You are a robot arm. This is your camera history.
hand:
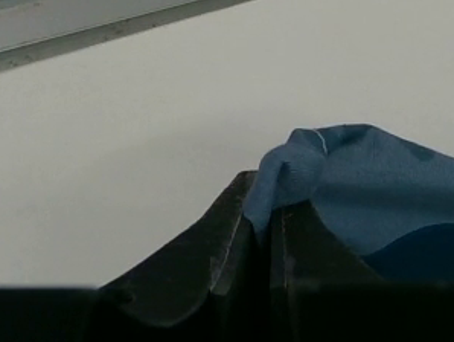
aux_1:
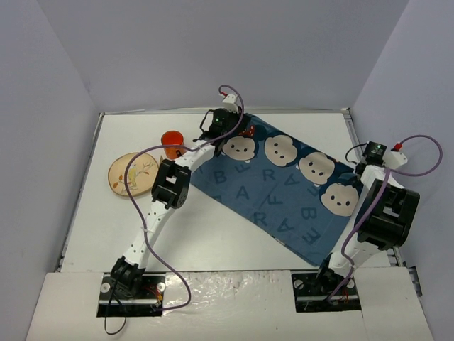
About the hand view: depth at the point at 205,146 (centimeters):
23.7
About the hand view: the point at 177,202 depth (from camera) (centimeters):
22.3
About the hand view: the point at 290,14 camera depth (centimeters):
28.3
